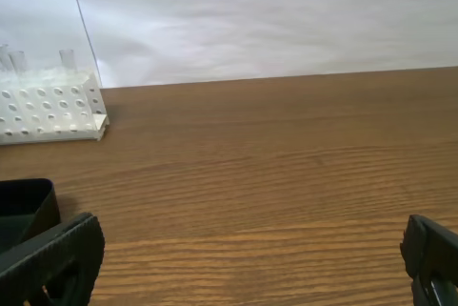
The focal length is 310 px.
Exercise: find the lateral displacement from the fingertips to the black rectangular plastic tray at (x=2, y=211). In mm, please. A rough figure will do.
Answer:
left by 274
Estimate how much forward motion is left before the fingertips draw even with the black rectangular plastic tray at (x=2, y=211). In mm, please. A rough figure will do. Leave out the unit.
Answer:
142
